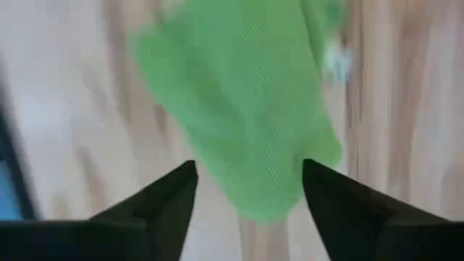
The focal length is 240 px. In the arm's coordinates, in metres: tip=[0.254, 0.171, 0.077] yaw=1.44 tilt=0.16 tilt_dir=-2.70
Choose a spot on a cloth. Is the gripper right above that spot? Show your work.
Cloth: at (239, 109)
Going straight down, the gripper lands at: (254, 154)
Gap right in the image ≈ -0.008 m
Gap up in the image ≈ 0.025 m
Image right, in the arm's axes = (cos(yaw), sin(yaw)) = (cos(1.44), sin(1.44)) = (0.130, 0.991)
Image up, in the arm's axes = (-sin(yaw), cos(yaw)) = (-0.991, 0.130)
Move = gap right * image right + gap up * image up = -0.008 * (0.130, 0.991) + 0.025 * (-0.991, 0.130) = (-0.026, -0.005) m
Target = tip + move = (0.254, 0.171) + (-0.026, -0.005) = (0.228, 0.166) m
Distance to move = sqrt((-0.026)^2 + (-0.005)^2) = 0.026 m
Lined up (within 0.02 m)? 0.026 >= 0.02, so no
